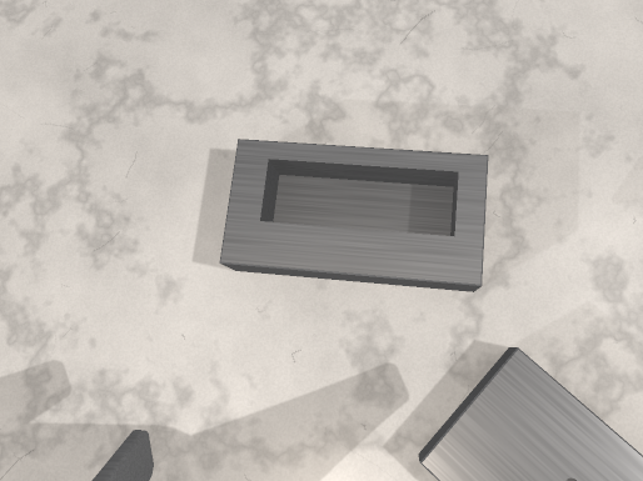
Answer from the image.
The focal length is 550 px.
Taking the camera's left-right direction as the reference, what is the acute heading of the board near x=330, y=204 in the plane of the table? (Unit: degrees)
6 degrees.
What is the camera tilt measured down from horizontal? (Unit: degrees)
76 degrees.
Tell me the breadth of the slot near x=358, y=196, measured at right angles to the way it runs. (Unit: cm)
2.2 cm.
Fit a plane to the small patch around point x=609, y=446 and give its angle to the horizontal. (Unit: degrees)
0 degrees.
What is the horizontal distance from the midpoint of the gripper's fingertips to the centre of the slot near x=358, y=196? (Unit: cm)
7.2 cm.
